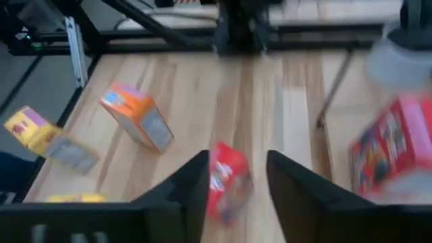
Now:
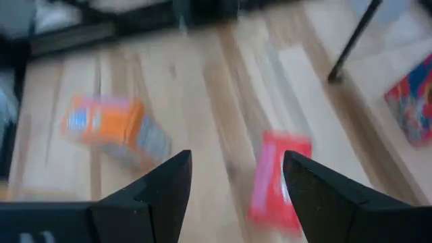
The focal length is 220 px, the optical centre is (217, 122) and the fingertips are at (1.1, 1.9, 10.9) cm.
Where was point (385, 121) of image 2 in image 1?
[337, 169]
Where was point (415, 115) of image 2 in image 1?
[358, 172]
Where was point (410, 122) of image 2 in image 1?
[355, 176]
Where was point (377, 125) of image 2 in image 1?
[332, 171]
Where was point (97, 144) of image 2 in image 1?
[118, 118]
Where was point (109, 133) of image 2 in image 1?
[125, 113]
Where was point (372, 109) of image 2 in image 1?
[332, 156]
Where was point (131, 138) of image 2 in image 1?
[137, 120]
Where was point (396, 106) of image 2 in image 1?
[350, 161]
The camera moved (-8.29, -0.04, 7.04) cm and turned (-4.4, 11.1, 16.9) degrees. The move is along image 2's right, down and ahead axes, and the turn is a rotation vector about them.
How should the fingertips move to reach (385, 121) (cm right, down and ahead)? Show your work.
Match in image 1: (337, 169)
Lens distortion: small
With the camera's turn undone = (337, 169) rotated by (4.4, -11.1, -16.9) degrees = (291, 121)
Shift in x = 291 - 385 = -94 px
Pixels from centre = 291 - 217 = 74 px
Depth = (focal length · move right - pixels from centre · move ahead) / shift = (220 · (-8.29) - 74 · 7.04) / (-94) = (-1823.8 - 520.96) / (-94) = -2344.76 / (-94) = 24.9 cm
Right of the camera ≈ 19.2 cm
Down from the camera ≈ -0.1 cm
From the fingertips = (right, down, depth) - fingertips = (19.2, -0.1, 24.9) - (1.1, 1.9, 10.9) = (18.1, -2.0, 14.0) cm
Between the fingers? no
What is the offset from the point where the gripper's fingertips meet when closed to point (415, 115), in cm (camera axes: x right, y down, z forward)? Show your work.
Match in image 1: (358, 172)
Lens distortion: small
With the camera's turn undone = (358, 172) rotated by (4.4, -11.1, -16.9) degrees = (309, 118)
Shift in x = 309 - 415 = -106 px
Pixels from centre = 309 - 217 = 92 px
Depth = (focal length · move right - pixels from centre · move ahead) / shift = (220 · (-8.29) - 92 · 7.04) / (-106) = (-1823.8 - 647.68) / (-106) = -2471.48 / (-106) = 23.3 cm
Right of the camera ≈ 21.2 cm
Down from the camera ≈ -0.7 cm
From the fingertips = (right, down, depth) - fingertips = (21.2, -0.7, 23.3) - (1.1, 1.9, 10.9) = (20.1, -2.6, 12.4) cm
Between the fingers? no
